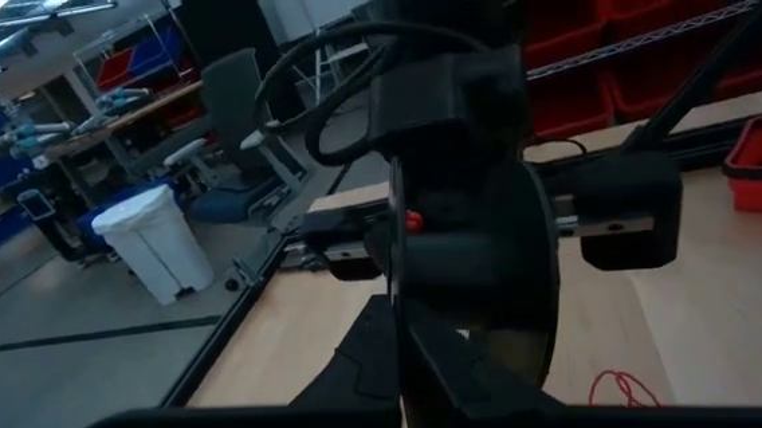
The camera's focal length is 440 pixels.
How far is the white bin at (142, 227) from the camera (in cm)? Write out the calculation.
Physical size ≈ 37.1 cm
Edges: (128, 263), (190, 231)
Size in the image = √((190 − 128)² + (263 − 231)²) = 70 px
Distance = focal length × physical size ÷ size in the image = 440 × 37.1 ÷ 70 = 233.2 cm
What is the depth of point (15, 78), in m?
4.643
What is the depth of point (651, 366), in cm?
32.7
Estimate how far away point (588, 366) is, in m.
0.347
